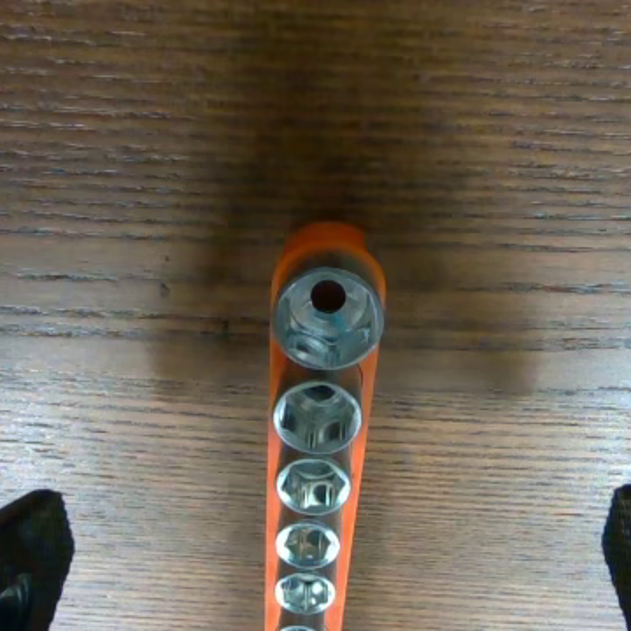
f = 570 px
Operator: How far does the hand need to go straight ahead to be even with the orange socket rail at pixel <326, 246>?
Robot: 1.1 centimetres.
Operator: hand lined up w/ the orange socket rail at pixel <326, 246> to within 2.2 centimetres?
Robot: No
